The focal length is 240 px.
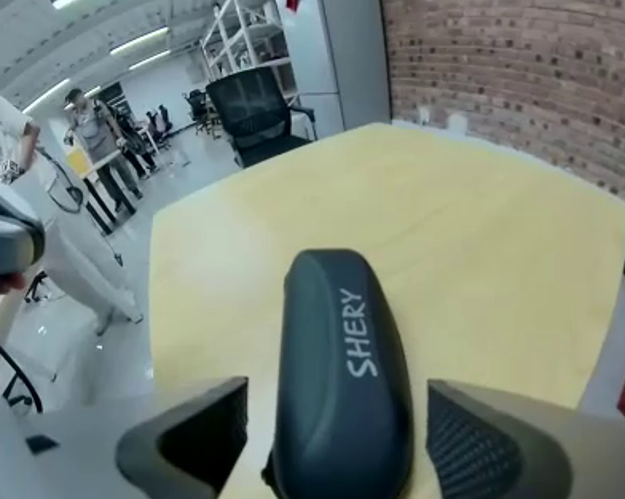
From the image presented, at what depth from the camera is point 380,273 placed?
0.208 m

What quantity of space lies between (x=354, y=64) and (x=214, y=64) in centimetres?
360.5

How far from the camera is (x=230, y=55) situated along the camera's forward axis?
8.705 ft

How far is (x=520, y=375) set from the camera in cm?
11.2

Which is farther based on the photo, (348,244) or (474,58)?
(474,58)

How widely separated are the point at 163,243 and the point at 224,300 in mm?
200

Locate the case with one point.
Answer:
[341, 385]

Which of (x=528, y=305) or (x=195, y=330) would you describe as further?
(x=195, y=330)

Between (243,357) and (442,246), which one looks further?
(442,246)

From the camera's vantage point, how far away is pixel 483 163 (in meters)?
0.325

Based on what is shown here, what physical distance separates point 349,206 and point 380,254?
0.319 feet

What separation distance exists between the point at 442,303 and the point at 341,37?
1.821 meters

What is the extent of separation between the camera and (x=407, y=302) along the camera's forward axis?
179 mm

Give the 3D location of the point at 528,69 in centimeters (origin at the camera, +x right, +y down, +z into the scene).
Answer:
(108.7, -96.2, 80.8)

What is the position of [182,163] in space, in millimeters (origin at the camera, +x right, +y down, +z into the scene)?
(-2243, -1485, 3849)

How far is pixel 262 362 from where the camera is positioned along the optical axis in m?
0.169

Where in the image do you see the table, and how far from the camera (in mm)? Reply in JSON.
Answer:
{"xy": [461, 231], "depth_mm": 223}

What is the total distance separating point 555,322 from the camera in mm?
127

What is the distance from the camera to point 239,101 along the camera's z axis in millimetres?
1468
